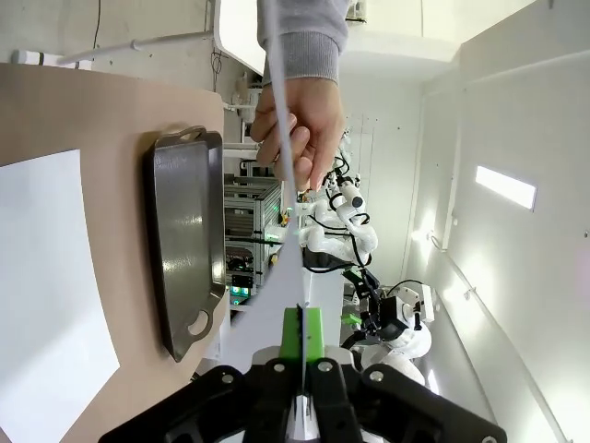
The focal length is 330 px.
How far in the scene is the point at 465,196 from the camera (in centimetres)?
345.2

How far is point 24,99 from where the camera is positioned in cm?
21.2

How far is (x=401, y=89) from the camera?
4.924 meters

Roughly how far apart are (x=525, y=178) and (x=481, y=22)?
293.4cm

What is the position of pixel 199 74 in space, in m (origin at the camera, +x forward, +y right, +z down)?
(2.576, -0.816, -1.282)

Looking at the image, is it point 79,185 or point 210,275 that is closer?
point 79,185

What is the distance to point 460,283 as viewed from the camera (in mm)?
3408

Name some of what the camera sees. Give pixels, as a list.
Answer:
- sheet [277,294]

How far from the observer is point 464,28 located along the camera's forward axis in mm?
3665

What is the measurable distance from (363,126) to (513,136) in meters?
3.035

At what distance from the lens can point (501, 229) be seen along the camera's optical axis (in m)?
2.600

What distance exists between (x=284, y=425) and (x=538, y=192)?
2.661m

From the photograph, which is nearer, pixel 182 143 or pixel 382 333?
pixel 182 143

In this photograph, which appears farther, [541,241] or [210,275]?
[541,241]

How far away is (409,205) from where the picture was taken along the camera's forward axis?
546.5 centimetres

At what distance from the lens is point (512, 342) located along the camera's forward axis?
2.174 metres

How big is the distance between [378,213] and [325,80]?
17.897ft

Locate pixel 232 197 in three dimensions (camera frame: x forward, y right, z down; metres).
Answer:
(2.260, -0.428, -0.180)
